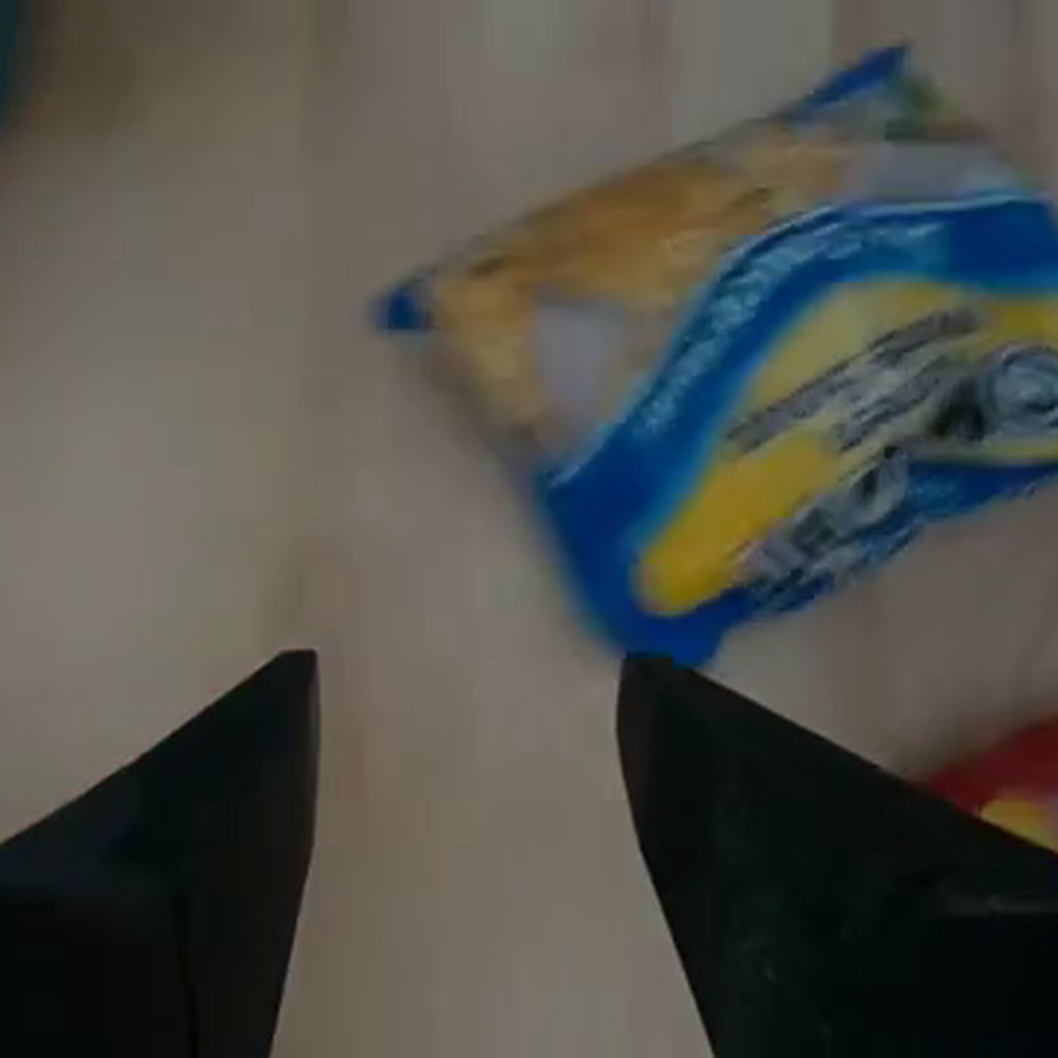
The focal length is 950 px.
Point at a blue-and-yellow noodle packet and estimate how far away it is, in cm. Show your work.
Pixel: (786, 342)
Edges: (676, 154), (868, 567)
Apparent size = √((868 − 676)² + (567 − 154)²) = 455 px
Physical size ≈ 9.6 cm
Depth = focal length × physical size / apparent size = 950 × 9.6 / 455 = 20.0 cm
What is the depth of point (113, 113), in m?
0.247
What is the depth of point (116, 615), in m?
0.220
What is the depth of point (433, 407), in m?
0.228
